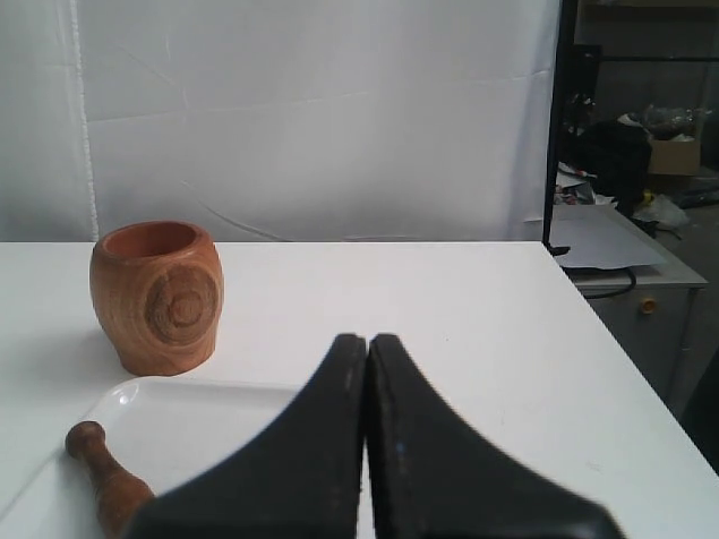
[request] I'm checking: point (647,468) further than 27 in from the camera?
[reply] No
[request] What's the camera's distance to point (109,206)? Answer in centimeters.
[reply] Approximately 79.4 cm.
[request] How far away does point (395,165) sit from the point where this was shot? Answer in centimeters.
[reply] About 77.8 cm.
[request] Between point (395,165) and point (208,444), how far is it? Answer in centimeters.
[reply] I'd say 48.9 cm.
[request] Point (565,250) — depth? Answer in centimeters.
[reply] 95.2 cm.
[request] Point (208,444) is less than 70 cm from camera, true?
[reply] Yes
